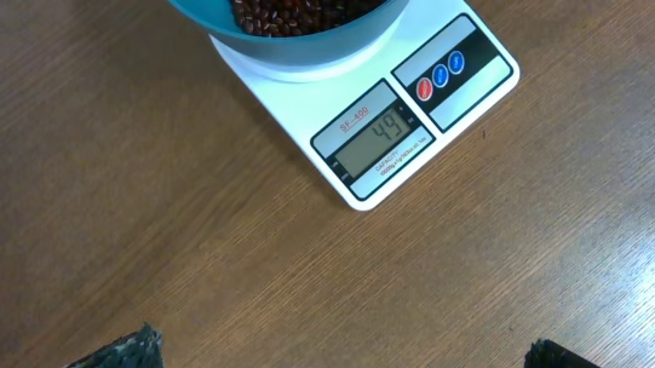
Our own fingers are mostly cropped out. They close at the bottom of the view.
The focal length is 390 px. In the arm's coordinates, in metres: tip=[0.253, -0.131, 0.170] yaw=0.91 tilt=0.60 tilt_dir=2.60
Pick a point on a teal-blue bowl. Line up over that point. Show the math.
Teal-blue bowl: at (317, 49)
Where the gripper would land: (366, 303)
Error right in the image ≈ -0.025 m
Error up in the image ≈ 0.138 m
Image right, in the arm's axes = (cos(yaw), sin(yaw)) = (cos(0.91), sin(0.91)) = (0.614, 0.790)
Image up, in the arm's axes = (-sin(yaw), cos(yaw)) = (-0.790, 0.614)
Move = error right · image right + error up · image up = -0.025 · (0.614, 0.790) + 0.138 · (-0.790, 0.614) = (-0.124, 0.065) m
New position = tip + move = (0.253, -0.131) + (-0.124, 0.065) = (0.129, -0.066) m
Distance to move = √((-0.124)² + 0.065²) = 0.140 m
Already lined up (within 0.02 m)? 0.140 ≥ 0.02, so no
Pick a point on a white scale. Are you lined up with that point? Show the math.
White scale: at (371, 109)
Where the gripper would land: (366, 303)
Error right in the image ≈ 0.002 m
Error up in the image ≈ 0.131 m
Image right, in the arm's axes = (cos(yaw), sin(yaw)) = (cos(0.91), sin(0.91)) = (0.614, 0.790)
Image up, in the arm's axes = (-sin(yaw), cos(yaw)) = (-0.790, 0.614)
Move = error right · image right + error up · image up = 0.002 · (0.614, 0.790) + 0.131 · (-0.790, 0.614) = (-0.102, 0.082) m
New position = tip + move = (0.253, -0.131) + (-0.102, 0.082) = (0.151, -0.049) m
Distance to move = √((-0.102)² + 0.082²) = 0.131 m
Lined up (within 0.02 m)? 0.131 ≥ 0.02, so no
